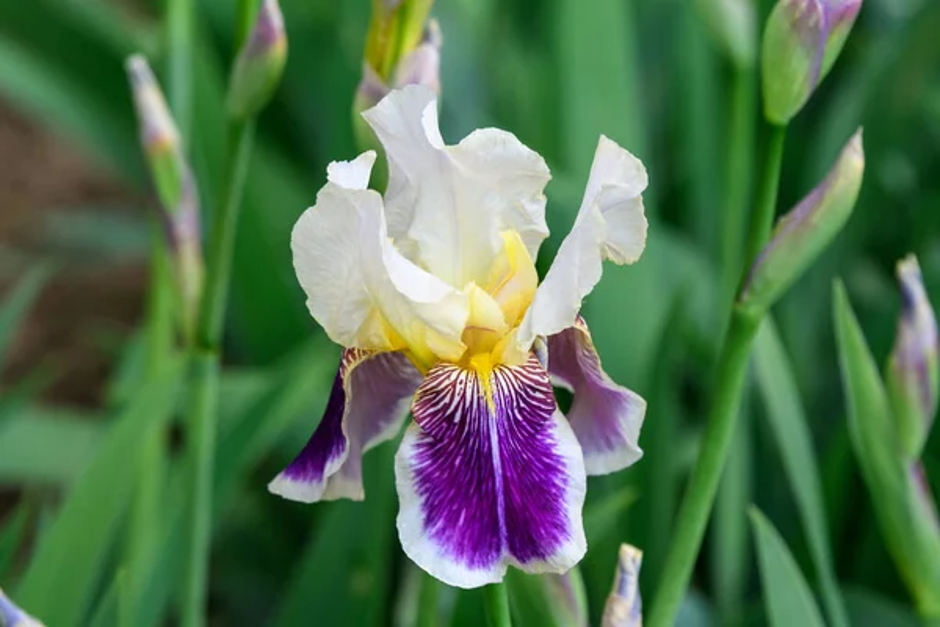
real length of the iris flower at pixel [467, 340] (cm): 12.0
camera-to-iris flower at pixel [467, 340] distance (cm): 45.5
